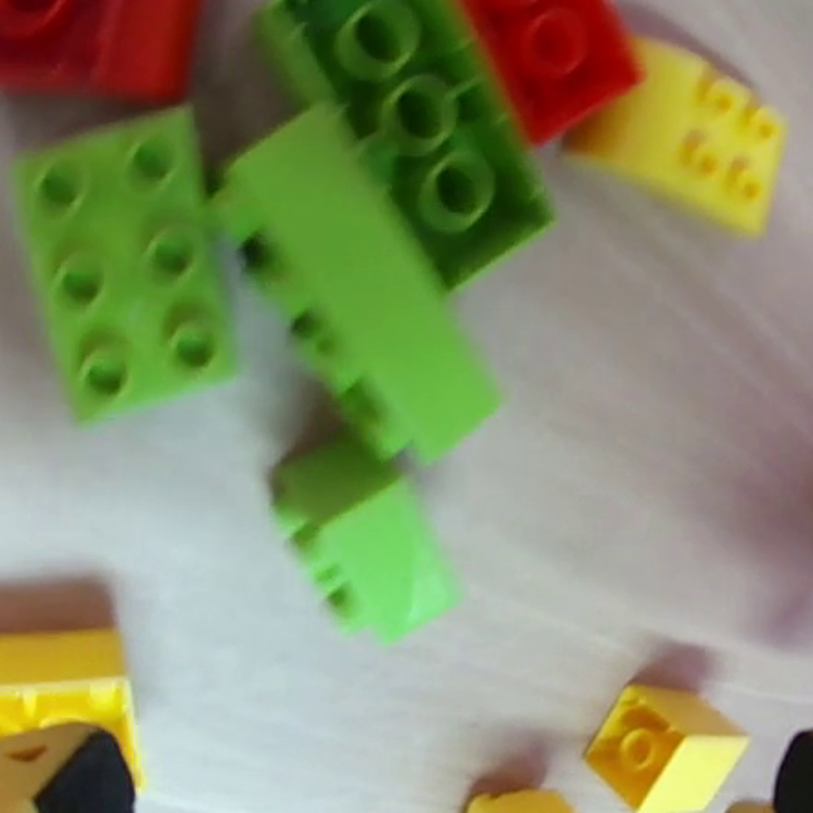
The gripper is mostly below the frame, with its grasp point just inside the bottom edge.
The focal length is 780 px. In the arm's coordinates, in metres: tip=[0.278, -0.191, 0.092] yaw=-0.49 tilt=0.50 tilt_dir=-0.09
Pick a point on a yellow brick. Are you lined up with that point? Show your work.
Yellow brick: at (687, 134)
Going straight down, the gripper lands at: (308, 575)
Gap right in the picture ≈ 0.092 m
Gap up in the picture ≈ 0.085 m
Picture right, in the arm's axes = (cos(yaw), sin(yaw)) = (cos(-0.49), sin(-0.49)) = (0.882, -0.471)
Picture up, in the arm's axes = (-sin(yaw), cos(yaw)) = (0.471, 0.882)
Move = gap right × picture right + gap up × picture up = 0.092 × (0.882, -0.471) + 0.085 × (0.471, 0.882) = (0.121, 0.032) m
New position = tip + move = (0.278, -0.191) + (0.121, 0.032) = (0.399, -0.159) m
Distance to move = √(0.121² + 0.032²) = 0.125 m
Lined up (within 0.02 m)? 0.125 ≥ 0.02, so no
